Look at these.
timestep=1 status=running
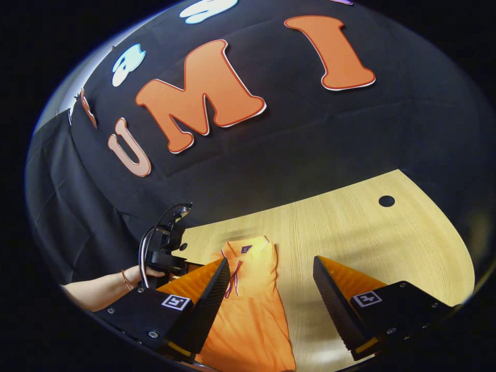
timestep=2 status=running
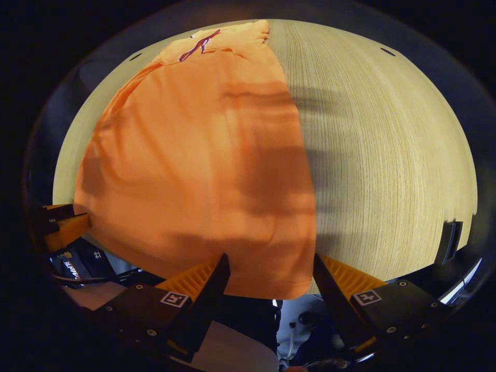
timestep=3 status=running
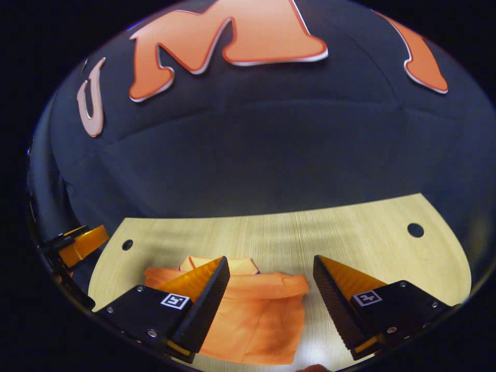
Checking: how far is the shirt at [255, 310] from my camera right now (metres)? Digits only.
0.202

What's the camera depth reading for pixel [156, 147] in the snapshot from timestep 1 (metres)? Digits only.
0.528

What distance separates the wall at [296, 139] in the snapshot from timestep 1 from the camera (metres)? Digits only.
0.438

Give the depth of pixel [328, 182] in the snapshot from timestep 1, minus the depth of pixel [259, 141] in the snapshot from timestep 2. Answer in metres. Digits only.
0.365

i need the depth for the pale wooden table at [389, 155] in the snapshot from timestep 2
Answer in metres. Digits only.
0.131

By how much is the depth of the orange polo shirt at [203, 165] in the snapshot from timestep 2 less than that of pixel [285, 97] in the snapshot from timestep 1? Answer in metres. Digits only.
0.205

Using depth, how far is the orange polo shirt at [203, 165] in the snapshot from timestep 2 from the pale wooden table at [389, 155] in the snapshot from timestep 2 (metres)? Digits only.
0.200

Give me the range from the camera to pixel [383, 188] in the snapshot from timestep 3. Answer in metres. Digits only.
0.314

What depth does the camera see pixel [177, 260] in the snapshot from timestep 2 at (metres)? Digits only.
0.150

